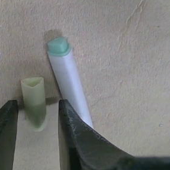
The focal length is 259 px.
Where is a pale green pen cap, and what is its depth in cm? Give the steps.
Location: (34, 105)
Endpoints: (23, 105), (45, 103)
Size in pixels = sqrt((45 - 23)^2 + (105 - 103)^2) = 22 px
True size ≈ 1.3 cm
Distance from the camera = focal length * true size / size in pixels = 259 * 1.3 / 22 = 15.3 cm
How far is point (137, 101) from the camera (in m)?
0.17
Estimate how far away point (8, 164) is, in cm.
11.4
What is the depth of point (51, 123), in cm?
16.3
